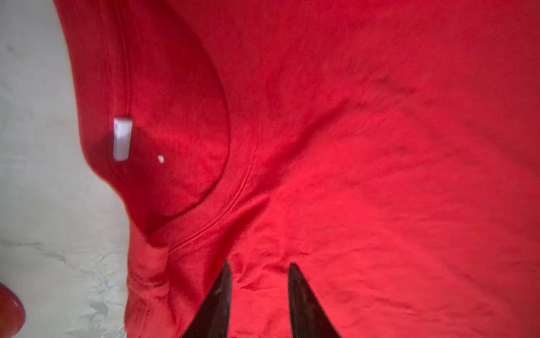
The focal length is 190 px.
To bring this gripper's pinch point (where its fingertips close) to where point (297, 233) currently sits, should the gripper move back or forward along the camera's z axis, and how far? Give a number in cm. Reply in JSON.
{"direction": "forward", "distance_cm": 7.1}

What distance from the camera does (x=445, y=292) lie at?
0.20m

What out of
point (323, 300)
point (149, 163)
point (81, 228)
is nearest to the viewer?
point (149, 163)

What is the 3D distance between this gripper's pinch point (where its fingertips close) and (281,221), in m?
0.07

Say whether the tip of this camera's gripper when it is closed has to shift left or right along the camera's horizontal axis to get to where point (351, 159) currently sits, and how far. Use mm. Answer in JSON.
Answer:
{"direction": "right", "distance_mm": 70}

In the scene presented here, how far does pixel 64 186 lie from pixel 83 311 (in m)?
0.13

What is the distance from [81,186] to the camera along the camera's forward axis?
0.14 meters

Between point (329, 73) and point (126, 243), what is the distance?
0.672 feet

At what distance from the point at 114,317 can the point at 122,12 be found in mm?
254

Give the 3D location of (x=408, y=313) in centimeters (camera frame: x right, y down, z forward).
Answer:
(16.5, 15.7, 21.1)

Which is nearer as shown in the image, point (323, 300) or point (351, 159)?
point (351, 159)

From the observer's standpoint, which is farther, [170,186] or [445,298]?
[445,298]

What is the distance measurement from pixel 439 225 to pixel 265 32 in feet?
0.70

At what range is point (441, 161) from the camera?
0.15m

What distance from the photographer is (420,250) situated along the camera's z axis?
18.1 cm

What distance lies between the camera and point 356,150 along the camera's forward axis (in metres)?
0.14

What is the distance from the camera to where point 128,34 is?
0.11m

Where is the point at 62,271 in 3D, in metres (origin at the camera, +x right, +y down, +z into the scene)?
(-0.179, 0.091, 0.170)

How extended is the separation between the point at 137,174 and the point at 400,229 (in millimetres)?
223

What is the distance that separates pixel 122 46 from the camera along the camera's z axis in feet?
0.35

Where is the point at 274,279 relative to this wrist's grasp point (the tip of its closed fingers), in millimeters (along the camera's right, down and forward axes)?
(14, 51, 85)

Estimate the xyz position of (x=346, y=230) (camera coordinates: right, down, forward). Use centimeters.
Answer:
(7.6, 5.5, 16.7)

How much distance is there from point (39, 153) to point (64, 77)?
0.187 feet

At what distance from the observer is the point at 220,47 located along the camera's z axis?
0.381ft

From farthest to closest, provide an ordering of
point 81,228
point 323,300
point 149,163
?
point 323,300, point 81,228, point 149,163

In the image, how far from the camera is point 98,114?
118 mm
